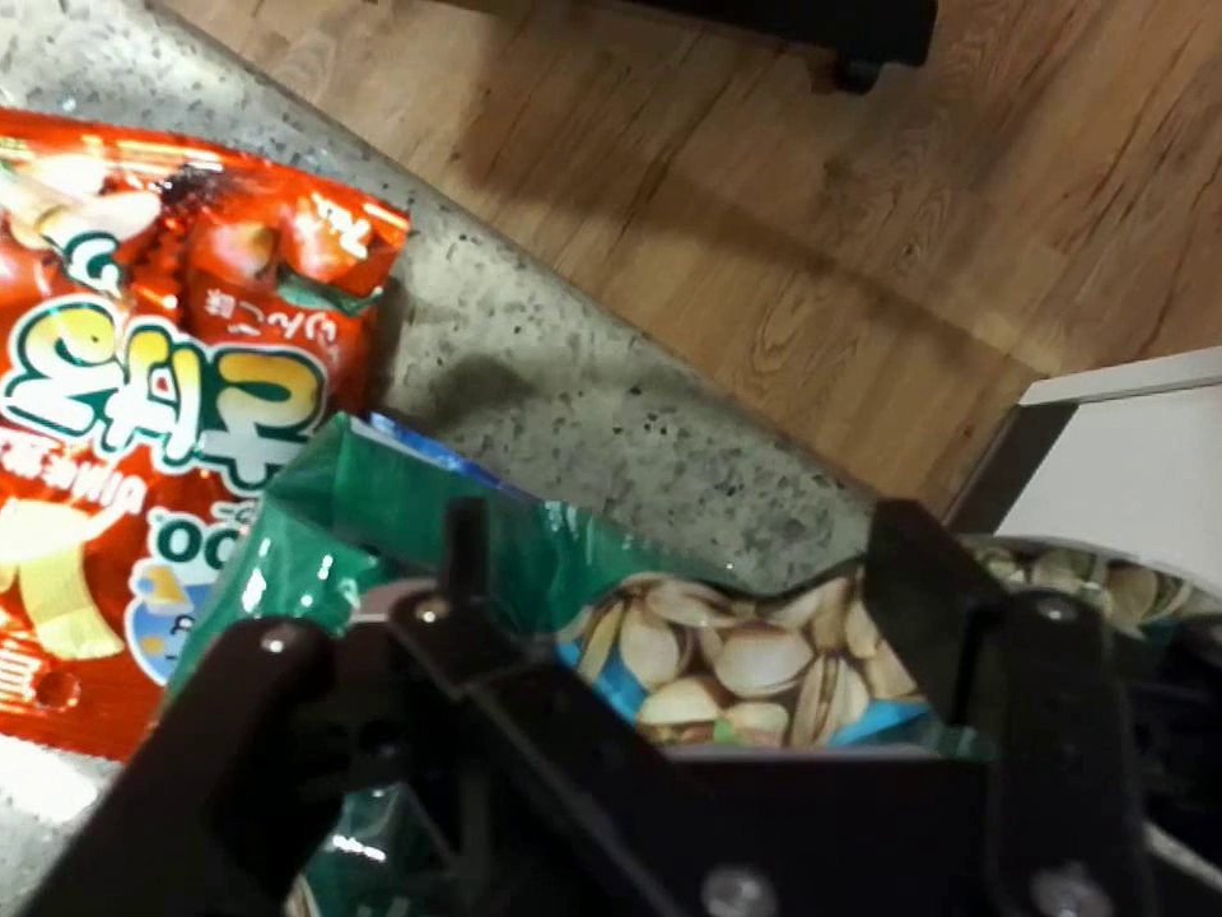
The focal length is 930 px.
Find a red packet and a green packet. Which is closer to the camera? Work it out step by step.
Red packet: pixel (77, 420), depth ≈ 20.8 cm
Green packet: pixel (754, 656), depth ≈ 17.2 cm
Depths: 17.2 < 20.8
Answer: green packet
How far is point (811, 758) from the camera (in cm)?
9.7
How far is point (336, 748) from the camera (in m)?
0.114
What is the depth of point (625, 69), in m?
1.070
